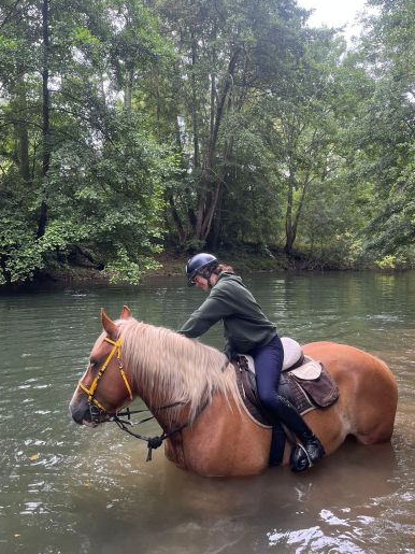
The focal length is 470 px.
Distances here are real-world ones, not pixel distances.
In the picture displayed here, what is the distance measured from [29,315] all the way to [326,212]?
1254 inches

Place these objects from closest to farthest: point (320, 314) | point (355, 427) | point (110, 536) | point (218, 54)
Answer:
point (110, 536)
point (355, 427)
point (320, 314)
point (218, 54)

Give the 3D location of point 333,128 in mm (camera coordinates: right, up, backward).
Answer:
(9593, 11289, -36137)

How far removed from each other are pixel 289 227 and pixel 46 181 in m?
27.7

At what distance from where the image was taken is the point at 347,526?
4.05m

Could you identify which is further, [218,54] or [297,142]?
[297,142]

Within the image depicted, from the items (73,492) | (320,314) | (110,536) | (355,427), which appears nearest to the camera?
(110,536)

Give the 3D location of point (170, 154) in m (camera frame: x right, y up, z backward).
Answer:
(-1.75, 5.77, -22.13)

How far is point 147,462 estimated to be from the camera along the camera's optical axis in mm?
5311

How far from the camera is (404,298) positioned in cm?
2147

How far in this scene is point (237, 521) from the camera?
13.4 ft

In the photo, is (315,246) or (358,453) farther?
(315,246)

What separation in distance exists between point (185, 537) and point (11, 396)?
460cm

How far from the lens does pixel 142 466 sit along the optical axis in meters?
5.21

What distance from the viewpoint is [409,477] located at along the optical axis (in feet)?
16.3

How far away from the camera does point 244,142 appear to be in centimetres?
3020

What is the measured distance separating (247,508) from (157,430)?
2565 mm

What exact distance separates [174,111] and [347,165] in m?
16.5

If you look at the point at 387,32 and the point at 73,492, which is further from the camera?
the point at 387,32

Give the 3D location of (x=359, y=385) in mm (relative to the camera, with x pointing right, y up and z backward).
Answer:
(1679, -1199, -5312)

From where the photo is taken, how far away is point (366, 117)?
1717 centimetres

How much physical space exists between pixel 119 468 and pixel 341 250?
39.3m

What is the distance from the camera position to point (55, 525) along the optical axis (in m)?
4.01
